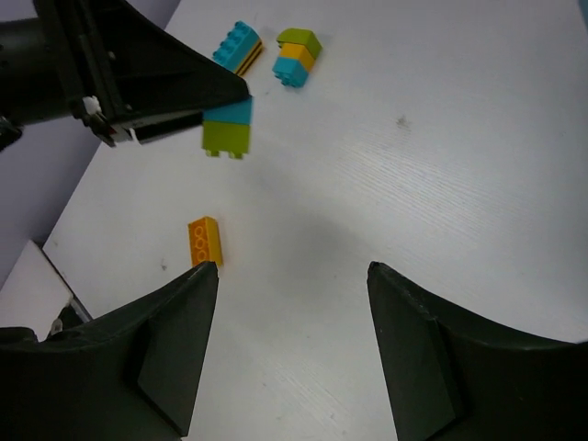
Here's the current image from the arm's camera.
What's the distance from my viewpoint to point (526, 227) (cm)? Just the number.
30.8
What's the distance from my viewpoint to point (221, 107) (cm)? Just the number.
23.2
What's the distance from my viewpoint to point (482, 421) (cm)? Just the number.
6.3
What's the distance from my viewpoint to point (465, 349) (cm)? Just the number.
6.5
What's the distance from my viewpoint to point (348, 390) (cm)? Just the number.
34.4
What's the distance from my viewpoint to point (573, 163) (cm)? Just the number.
30.3
